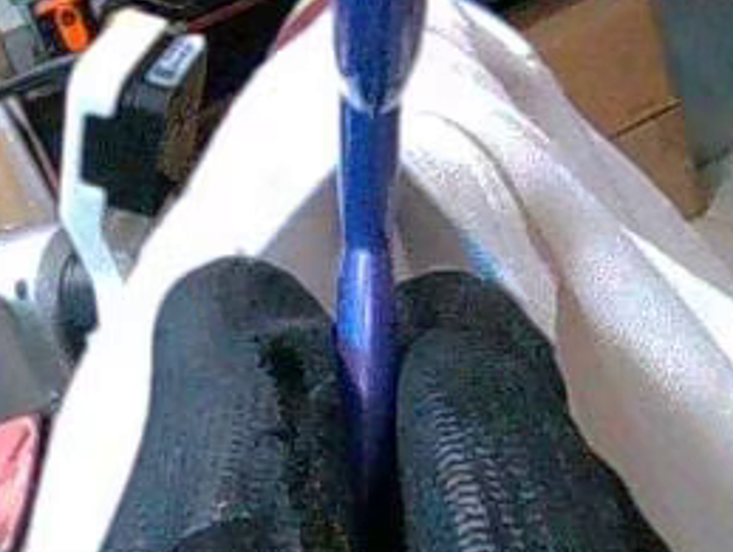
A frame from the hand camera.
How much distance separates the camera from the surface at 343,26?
Roughly 3.1 inches
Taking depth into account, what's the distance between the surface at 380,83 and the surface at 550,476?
Roughly 1.1 inches
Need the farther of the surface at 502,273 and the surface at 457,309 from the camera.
The surface at 502,273
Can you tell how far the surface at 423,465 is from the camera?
Roughly 2.8 inches
